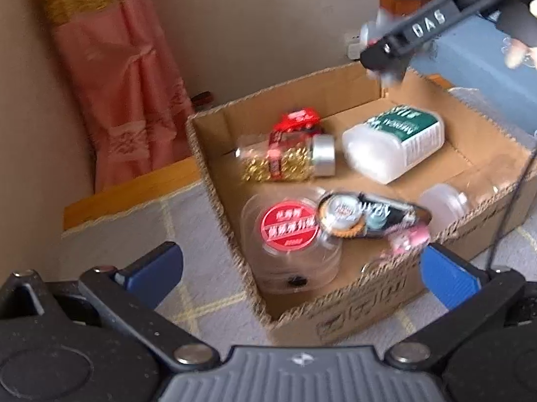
Query: Switching sharp focus from the red toy car to the correction tape, should the focus distance move nearer or farther?
Result: nearer
Query: For someone facing the camera, would it be right to tell them the correction tape is on their right compared to the gold-filled jar?
Result: no
Query: In a horizontally flipped copy of this photo, which side would the gold-filled jar be on compared with the correction tape, left or right?
Result: right
